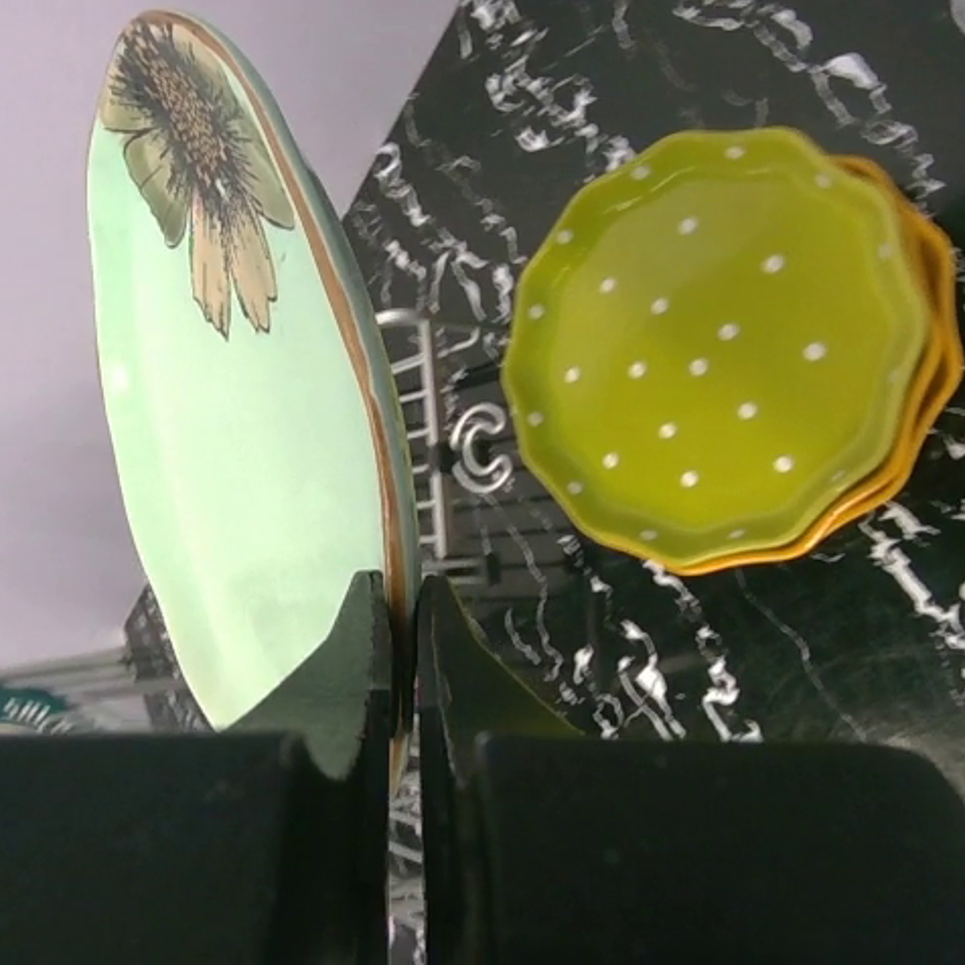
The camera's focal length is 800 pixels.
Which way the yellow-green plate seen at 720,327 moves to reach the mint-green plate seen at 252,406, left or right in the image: left.
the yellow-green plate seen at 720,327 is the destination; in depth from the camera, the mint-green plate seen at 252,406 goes farther
